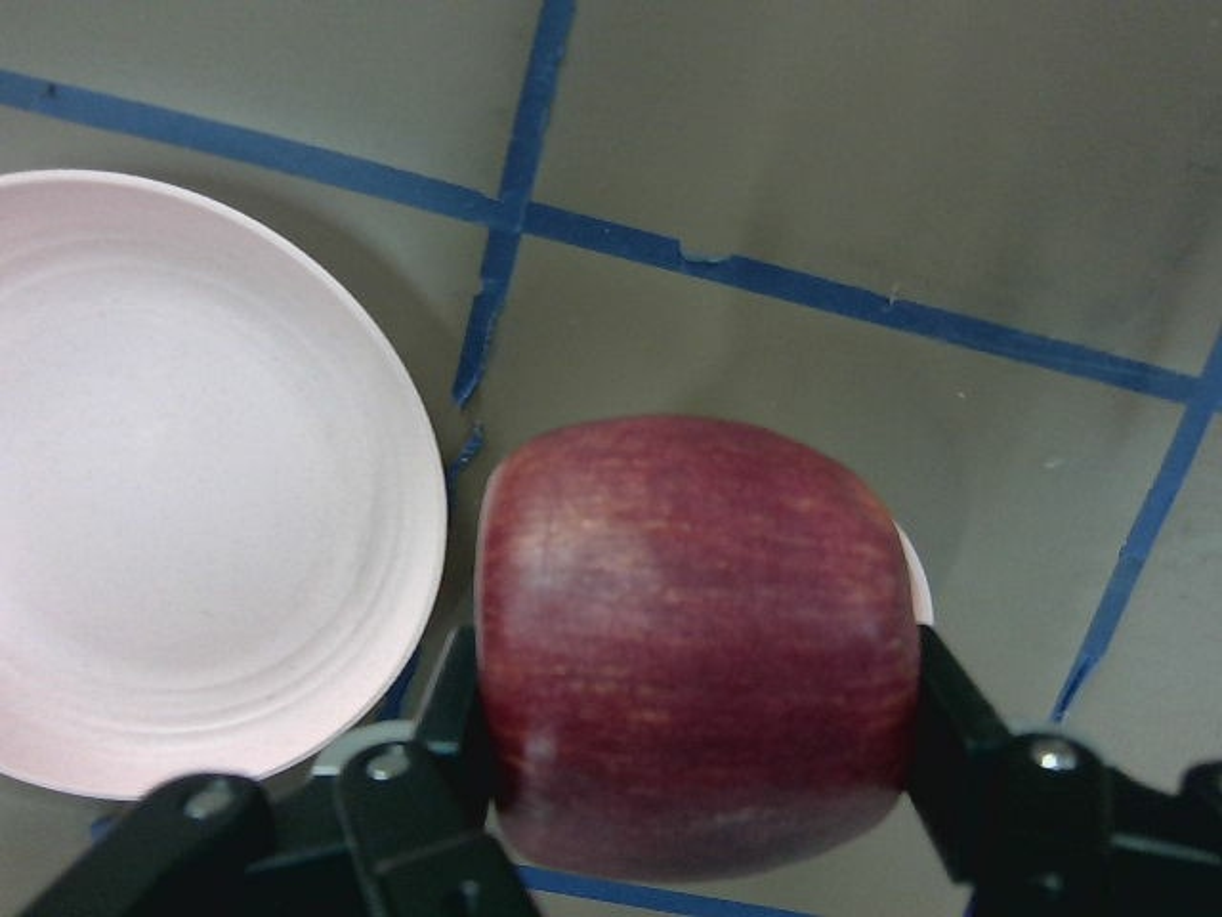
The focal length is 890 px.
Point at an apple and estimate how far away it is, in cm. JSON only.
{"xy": [697, 629], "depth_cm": 12.0}
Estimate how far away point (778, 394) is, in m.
0.297
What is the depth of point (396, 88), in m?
0.266
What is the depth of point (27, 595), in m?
0.295
